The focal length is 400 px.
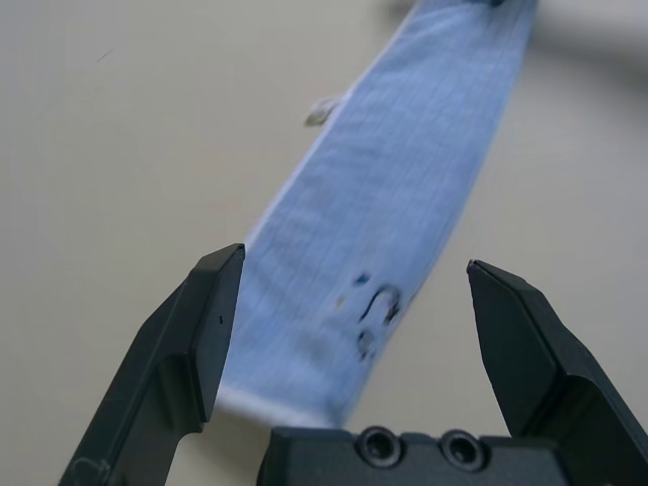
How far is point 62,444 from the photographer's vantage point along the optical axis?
0.205m

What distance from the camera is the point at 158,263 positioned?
10.08 inches

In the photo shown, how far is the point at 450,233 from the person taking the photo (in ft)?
0.825

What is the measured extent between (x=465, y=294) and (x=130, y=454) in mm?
201

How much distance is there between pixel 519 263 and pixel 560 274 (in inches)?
0.86

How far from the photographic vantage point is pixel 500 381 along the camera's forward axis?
101 millimetres

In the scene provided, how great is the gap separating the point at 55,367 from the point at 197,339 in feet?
0.654

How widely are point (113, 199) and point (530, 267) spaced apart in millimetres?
280

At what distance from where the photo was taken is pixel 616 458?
0.070 m

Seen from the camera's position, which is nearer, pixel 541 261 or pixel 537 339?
pixel 537 339

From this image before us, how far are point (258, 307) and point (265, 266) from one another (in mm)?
25

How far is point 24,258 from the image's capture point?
0.264 m

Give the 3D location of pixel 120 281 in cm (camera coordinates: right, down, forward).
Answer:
(-12.8, 2.3, 25.2)

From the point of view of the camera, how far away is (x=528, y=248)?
9.40 inches

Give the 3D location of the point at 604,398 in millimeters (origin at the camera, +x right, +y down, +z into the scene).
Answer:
(51, 28, 72)

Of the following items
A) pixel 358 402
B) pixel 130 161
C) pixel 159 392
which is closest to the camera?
pixel 159 392

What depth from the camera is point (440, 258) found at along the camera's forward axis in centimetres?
24.4

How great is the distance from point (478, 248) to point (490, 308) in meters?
0.144

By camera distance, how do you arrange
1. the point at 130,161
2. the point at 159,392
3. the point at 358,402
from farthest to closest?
the point at 130,161 → the point at 358,402 → the point at 159,392

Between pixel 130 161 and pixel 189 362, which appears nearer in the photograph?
pixel 189 362

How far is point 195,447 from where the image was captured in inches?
8.14

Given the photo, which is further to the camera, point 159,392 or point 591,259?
point 591,259

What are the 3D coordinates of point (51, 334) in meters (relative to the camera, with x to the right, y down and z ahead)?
(-0.162, 0.053, 0.236)
